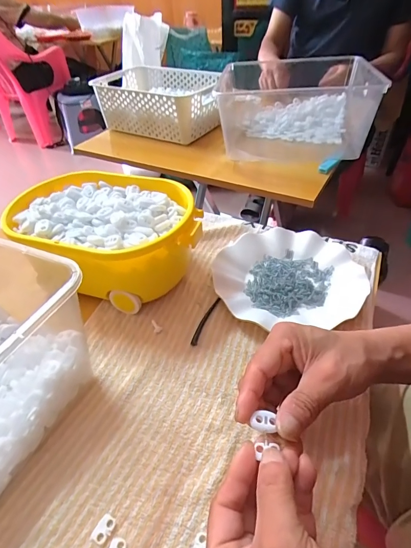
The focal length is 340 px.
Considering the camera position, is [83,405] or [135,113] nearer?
[83,405]

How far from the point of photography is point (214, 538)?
207 mm

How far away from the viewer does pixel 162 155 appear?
2.496 feet

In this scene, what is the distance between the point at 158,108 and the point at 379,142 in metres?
1.30

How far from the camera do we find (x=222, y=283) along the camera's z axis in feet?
1.40

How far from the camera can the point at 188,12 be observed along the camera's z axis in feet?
6.91

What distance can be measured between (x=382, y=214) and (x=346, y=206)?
0.19 metres

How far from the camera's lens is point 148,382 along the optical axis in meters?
0.35

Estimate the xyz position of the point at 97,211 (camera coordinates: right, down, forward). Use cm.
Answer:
(-13.7, -7.9, 43.0)

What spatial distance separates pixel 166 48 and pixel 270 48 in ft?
1.47

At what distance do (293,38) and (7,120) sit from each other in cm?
190.2

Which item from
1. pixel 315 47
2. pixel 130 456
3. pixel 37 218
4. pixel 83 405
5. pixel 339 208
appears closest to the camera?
pixel 130 456

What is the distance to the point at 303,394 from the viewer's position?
256 mm

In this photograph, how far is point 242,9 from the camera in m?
1.47

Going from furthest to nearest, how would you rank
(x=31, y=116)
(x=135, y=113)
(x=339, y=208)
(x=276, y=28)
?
(x=31, y=116), (x=339, y=208), (x=276, y=28), (x=135, y=113)

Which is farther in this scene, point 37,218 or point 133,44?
point 133,44

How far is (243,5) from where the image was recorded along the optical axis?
1452mm

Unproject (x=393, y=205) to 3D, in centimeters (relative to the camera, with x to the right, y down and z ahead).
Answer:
(82.9, -30.1, 149.9)

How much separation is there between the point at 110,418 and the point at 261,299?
0.21 meters

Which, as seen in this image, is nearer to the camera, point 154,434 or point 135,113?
point 154,434

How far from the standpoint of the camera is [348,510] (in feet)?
0.86

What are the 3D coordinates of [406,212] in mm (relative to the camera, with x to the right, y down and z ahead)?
(889, -272, 1501)

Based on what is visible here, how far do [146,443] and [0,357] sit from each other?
0.516 ft
